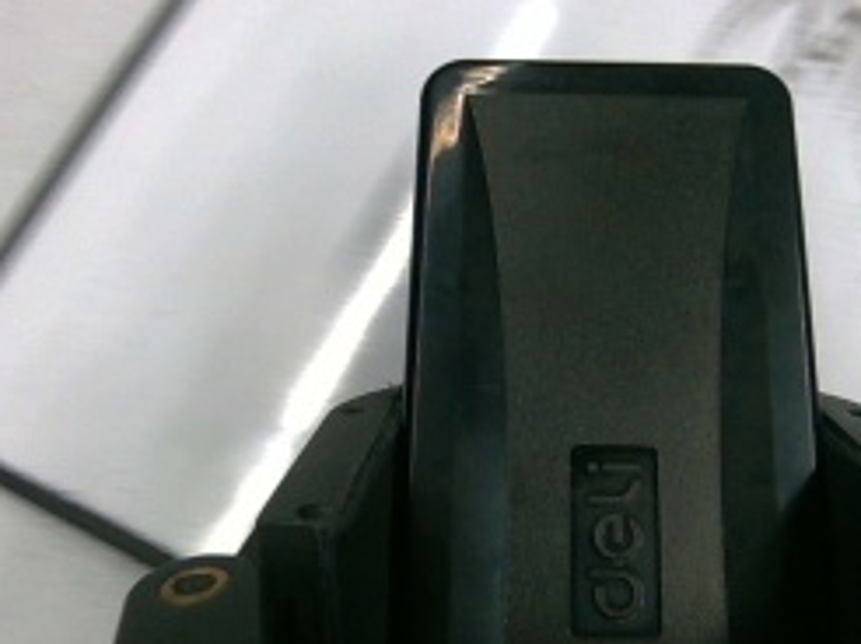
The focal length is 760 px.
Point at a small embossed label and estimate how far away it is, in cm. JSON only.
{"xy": [617, 526], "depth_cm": 7.7}
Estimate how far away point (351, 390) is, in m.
0.122
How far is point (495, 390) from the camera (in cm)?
8.0
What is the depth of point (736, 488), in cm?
7.8
